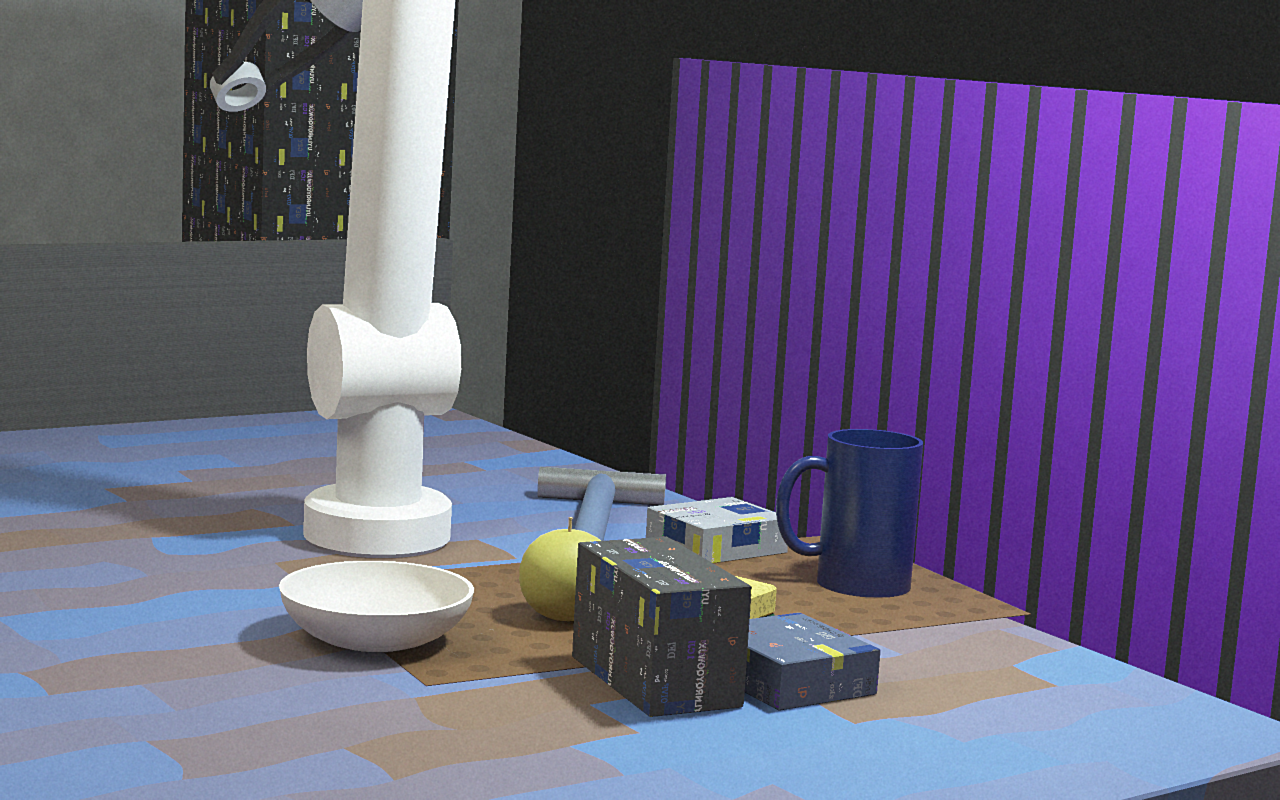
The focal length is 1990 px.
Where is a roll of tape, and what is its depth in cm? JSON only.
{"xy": [240, 95], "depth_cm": 188.6}
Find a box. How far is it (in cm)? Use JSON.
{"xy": [661, 625], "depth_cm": 119.2}
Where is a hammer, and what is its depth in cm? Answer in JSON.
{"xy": [600, 492], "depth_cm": 166.0}
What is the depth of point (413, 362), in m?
1.509
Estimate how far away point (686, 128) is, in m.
2.246
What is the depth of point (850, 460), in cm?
147.4
